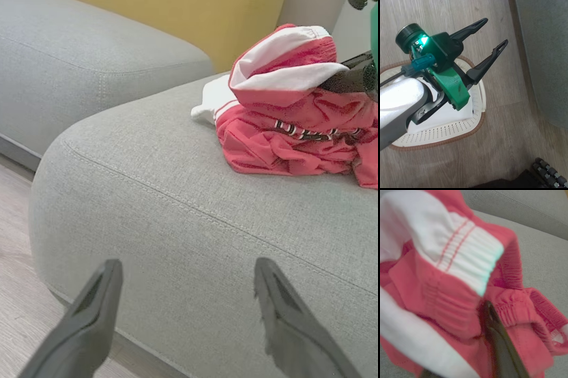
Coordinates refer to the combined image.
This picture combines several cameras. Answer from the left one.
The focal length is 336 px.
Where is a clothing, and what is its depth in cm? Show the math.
Location: (302, 116)
Edges: (303, 175), (323, 28)
Apparent size = √((323 − 303)² + (175 − 28)²) = 148 px
Real size ≈ 15.3 cm
Distance = focal length × real size / apparent size = 336 × 15.3 / 148 = 34.7 cm
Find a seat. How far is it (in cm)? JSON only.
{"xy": [241, 252], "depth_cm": 33.8}
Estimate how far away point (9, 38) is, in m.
0.713
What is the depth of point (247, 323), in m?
0.354
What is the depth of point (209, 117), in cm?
44.3
